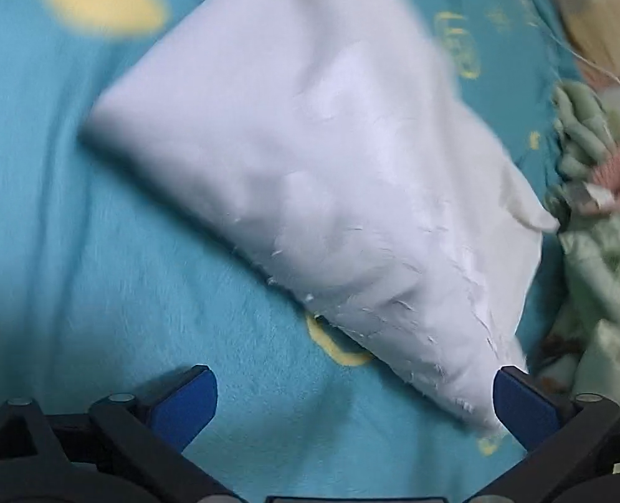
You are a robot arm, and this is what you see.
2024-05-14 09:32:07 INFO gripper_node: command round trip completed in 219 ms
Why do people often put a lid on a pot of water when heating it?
The lid traps heat so the water boils sooner.
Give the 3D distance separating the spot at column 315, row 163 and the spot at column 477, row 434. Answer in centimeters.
27.4 centimetres
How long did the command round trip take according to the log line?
219 ms
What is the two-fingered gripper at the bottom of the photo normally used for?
It is used to grasp and move objects.
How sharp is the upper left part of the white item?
Blurry
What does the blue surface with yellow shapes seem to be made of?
Soft fabric
